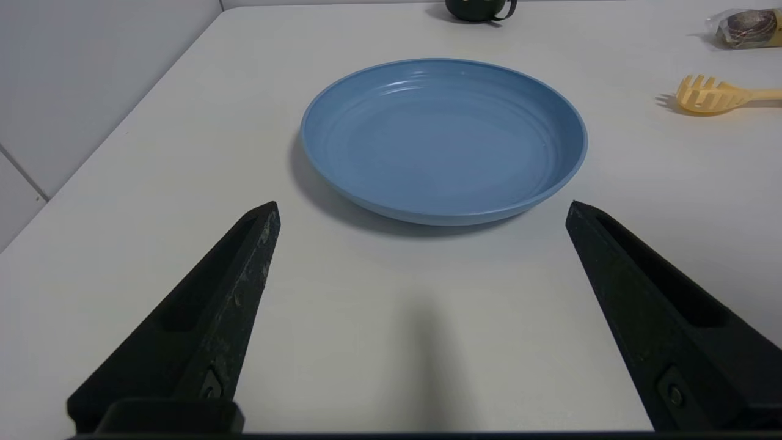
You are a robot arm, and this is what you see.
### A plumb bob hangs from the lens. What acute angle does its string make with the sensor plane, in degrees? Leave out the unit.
45

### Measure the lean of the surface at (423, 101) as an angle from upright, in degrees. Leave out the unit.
85

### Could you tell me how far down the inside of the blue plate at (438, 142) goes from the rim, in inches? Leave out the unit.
0.8

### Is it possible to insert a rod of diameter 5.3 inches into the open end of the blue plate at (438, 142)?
yes

